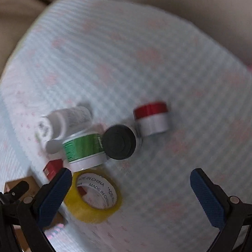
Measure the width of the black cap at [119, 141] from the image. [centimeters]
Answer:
approx. 5 centimeters
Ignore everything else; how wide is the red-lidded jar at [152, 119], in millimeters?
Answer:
approx. 46 millimeters
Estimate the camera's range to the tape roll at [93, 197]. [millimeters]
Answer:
approx. 228 millimeters
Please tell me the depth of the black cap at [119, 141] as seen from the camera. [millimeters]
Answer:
approx. 198 millimeters
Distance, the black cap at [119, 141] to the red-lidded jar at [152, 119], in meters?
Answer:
approx. 0.06 meters
